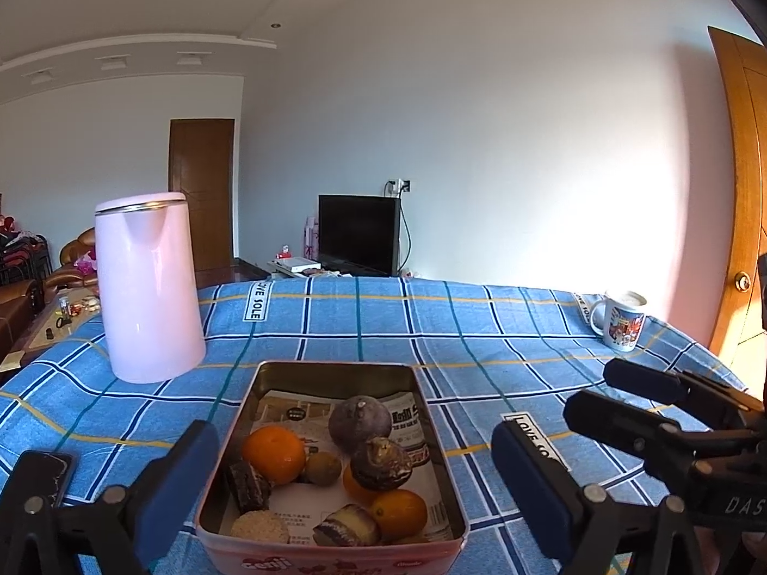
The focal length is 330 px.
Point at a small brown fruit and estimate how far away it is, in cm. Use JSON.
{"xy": [323, 468], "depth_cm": 22.6}
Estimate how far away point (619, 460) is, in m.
0.23
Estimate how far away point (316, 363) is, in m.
0.32
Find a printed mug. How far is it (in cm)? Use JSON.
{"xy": [622, 319], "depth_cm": 45.0}
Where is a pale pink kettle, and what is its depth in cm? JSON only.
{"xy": [148, 289], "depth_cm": 31.7}
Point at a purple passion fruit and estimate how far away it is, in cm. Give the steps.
Pixel: (360, 425)
Edges: (329, 435), (387, 408)
Span in the image = sqrt((387 - 329)**2 + (435 - 408)**2) = 64 px
Physical span ~ 5.1 cm
Distance = focal length * physical span / span in the image = 330 * 5.1 / 64 = 26.3 cm
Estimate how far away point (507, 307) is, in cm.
54.2
